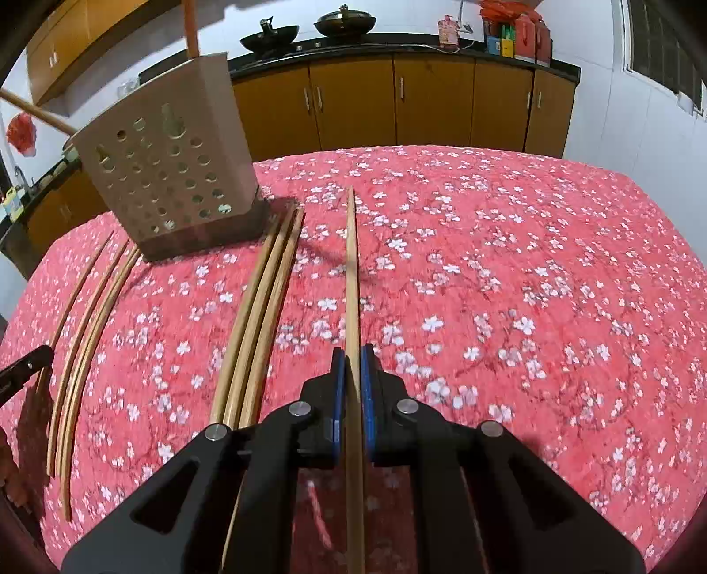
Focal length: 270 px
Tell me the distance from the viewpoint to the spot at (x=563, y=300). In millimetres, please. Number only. 138
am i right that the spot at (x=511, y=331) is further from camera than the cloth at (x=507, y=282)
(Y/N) N
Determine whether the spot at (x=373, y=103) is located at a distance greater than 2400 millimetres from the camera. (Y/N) N
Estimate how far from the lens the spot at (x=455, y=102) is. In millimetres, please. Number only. 1057
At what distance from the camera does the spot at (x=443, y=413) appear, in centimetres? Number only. 10.8
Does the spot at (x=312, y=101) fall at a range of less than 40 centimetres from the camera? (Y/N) N
